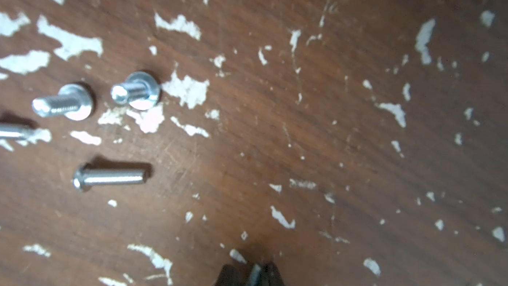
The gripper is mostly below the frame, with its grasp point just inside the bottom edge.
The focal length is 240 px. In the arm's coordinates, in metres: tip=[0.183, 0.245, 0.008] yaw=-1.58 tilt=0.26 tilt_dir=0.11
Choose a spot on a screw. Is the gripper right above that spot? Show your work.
Screw: at (73, 102)
Going straight down, the gripper lands at: (247, 280)
Error right in the image ≈ -0.059 m
Error up in the image ≈ 0.063 m
Image right, in the arm's axes = (cos(yaw), sin(yaw)) = (cos(-1.58), sin(-1.58)) = (-0.009, -1.000)
Image up, in the arm's axes = (-sin(yaw), cos(yaw)) = (1.000, -0.009)
Move = error right × image right + error up × image up = -0.059 × (-0.009, -1.000) + 0.063 × (1.000, -0.009) = (0.064, 0.058) m
New position = tip + move = (0.183, 0.245) + (0.064, 0.058) = (0.247, 0.303) m
Length of the move = √(0.064² + 0.058²) = 0.086 m
Lined up (within 0.02 m)? 0.086 ≥ 0.02, so no
